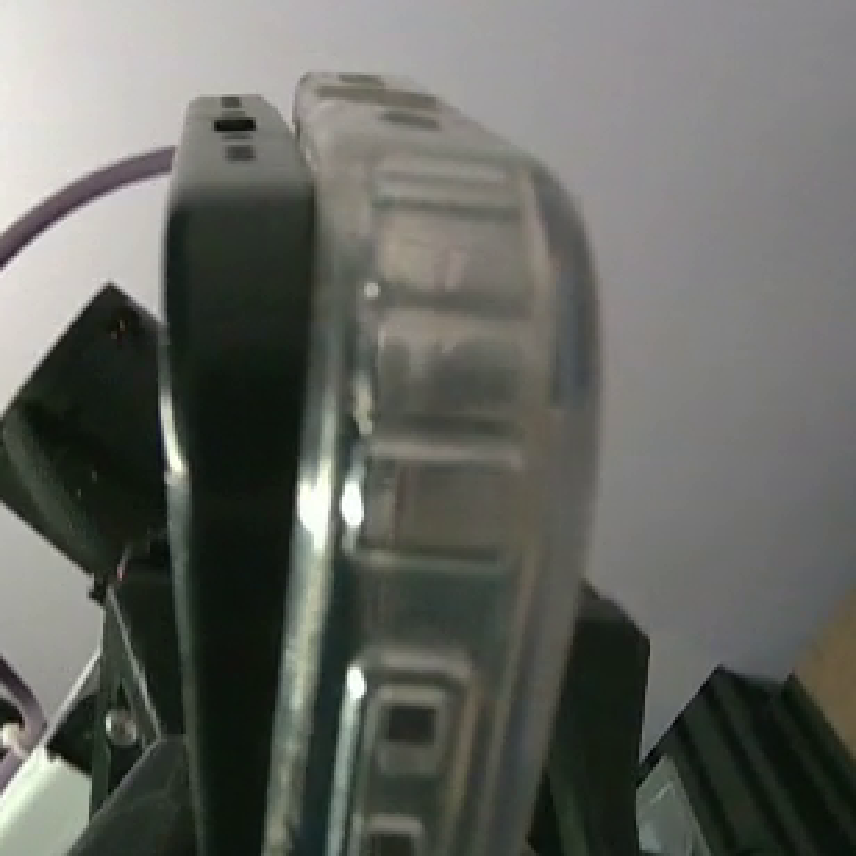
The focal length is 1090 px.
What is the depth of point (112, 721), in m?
0.206
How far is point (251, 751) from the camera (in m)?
0.063
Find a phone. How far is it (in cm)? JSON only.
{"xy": [451, 362], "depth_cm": 5.2}
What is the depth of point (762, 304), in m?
0.637
